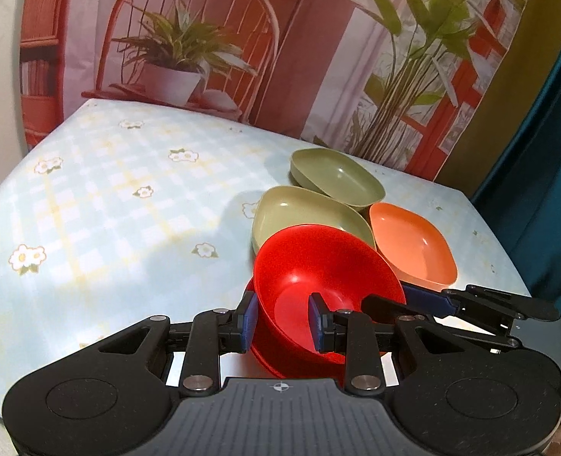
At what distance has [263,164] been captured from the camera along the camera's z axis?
0.427m

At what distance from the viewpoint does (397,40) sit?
451mm

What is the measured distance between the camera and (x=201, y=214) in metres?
0.309

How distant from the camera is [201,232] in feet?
0.948

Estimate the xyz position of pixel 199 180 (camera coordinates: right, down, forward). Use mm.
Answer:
(-104, -61, 355)

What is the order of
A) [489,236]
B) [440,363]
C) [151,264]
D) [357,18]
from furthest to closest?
1. [489,236]
2. [357,18]
3. [151,264]
4. [440,363]

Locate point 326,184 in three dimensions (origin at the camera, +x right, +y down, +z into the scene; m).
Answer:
(0.069, -0.066, 0.426)

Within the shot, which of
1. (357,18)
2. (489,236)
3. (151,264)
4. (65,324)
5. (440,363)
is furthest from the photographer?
(489,236)

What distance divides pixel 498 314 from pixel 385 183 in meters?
0.418

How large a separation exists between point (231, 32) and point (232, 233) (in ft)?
1.373

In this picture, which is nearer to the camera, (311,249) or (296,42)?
(311,249)

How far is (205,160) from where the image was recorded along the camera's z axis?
39.3 cm

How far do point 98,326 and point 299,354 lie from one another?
0.158 metres

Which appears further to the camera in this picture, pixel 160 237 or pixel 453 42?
pixel 453 42

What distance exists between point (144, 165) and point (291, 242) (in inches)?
10.06

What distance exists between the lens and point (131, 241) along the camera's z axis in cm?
24.9

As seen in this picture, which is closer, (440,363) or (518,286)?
(440,363)

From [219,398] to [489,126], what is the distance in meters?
0.823

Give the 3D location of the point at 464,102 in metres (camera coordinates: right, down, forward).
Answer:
(0.434, -0.296, 0.523)

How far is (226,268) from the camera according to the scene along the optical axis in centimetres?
26.5

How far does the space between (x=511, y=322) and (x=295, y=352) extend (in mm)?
136

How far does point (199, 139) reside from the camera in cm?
43.3

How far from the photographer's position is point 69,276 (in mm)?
196
